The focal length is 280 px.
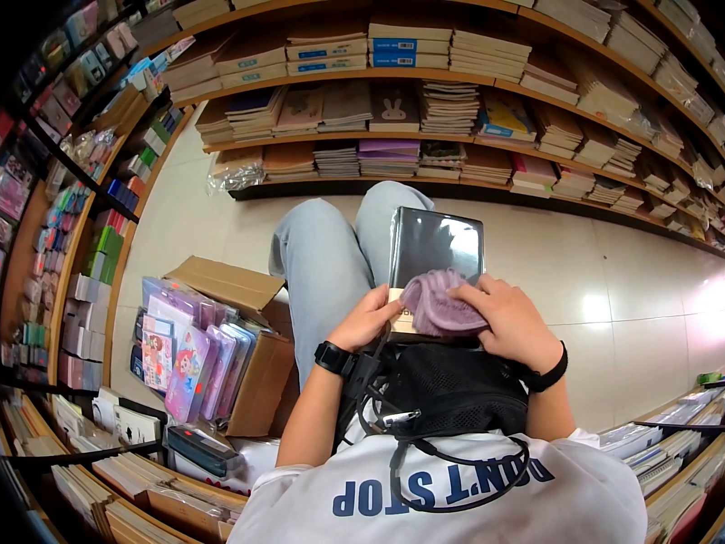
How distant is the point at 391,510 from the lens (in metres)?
0.178

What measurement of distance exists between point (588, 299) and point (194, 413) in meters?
1.382

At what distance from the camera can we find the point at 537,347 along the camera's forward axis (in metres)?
0.259

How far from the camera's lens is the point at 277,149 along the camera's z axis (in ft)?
3.082

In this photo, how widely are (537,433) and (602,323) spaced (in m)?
0.948

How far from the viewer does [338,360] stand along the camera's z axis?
1.179 ft

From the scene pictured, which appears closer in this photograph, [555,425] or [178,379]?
[555,425]

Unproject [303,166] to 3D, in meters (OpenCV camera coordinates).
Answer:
(-0.209, -0.366, 0.904)

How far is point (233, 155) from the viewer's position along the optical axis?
875 mm

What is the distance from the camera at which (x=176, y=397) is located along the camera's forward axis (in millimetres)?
463

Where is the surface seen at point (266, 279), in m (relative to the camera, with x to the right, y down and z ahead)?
(-0.269, 0.020, 0.744)

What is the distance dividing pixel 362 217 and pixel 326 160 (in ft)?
1.559

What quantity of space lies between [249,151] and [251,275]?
0.461m

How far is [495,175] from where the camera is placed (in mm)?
883

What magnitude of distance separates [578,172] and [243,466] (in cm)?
151.1

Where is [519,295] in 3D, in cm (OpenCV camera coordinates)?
(19.9, 2.8, 31.3)

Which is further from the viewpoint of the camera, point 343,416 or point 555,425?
point 343,416

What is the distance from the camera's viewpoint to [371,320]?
14.30 inches

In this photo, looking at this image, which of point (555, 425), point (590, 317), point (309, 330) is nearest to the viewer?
point (555, 425)

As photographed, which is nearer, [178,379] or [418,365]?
[418,365]

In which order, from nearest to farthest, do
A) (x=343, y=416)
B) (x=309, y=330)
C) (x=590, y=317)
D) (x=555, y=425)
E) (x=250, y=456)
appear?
(x=555, y=425)
(x=343, y=416)
(x=309, y=330)
(x=250, y=456)
(x=590, y=317)

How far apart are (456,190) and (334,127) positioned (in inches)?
19.83

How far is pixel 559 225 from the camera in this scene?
0.953 m
